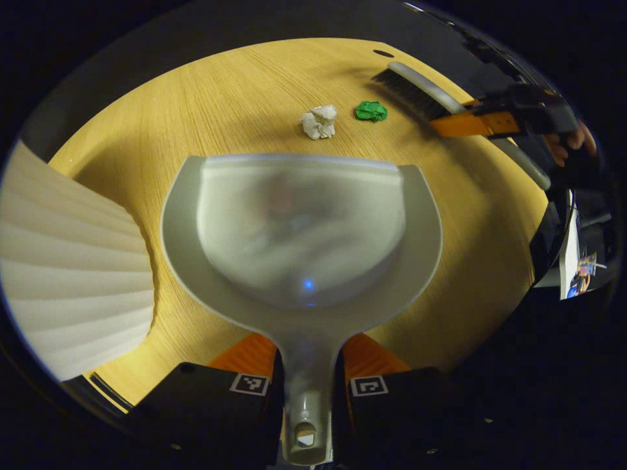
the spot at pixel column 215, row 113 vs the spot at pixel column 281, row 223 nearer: The spot at pixel column 281, row 223.
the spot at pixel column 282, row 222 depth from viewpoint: 171 mm.
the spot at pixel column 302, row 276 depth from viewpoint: 160 mm.
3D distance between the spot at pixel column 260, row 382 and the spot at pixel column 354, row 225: 147 mm.
